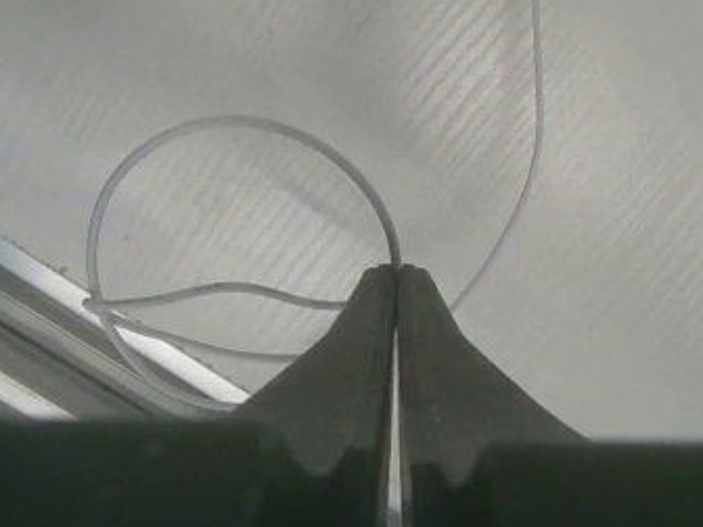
Operator: Compute the depth of point [339, 21] in camera coordinates. Give it in inches.
Robot: 9.4 in
Operator: checking depth order, point [595, 308] or point [352, 350] nearer the camera?
Robot: point [352, 350]
Operator: Need the farther of point [162, 392] and point [697, 498] from the camera.
Robot: point [162, 392]
